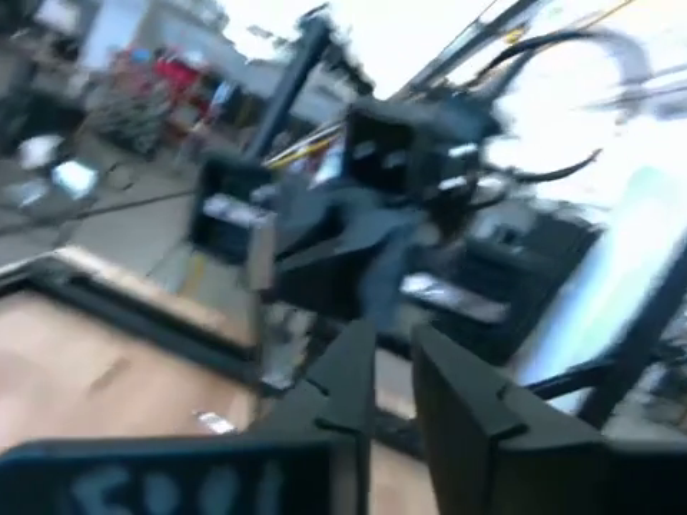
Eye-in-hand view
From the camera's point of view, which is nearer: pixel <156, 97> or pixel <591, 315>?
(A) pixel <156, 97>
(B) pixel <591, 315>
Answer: (B) pixel <591, 315>
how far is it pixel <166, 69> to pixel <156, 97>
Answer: 1 foot.
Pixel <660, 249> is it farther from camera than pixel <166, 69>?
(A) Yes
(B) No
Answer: (B) No
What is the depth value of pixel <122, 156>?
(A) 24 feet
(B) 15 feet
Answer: (B) 15 feet
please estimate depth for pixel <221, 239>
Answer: 1 foot.
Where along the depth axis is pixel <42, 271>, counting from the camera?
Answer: 2 feet.
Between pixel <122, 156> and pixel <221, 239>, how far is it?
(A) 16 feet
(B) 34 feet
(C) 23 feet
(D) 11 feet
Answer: (A) 16 feet
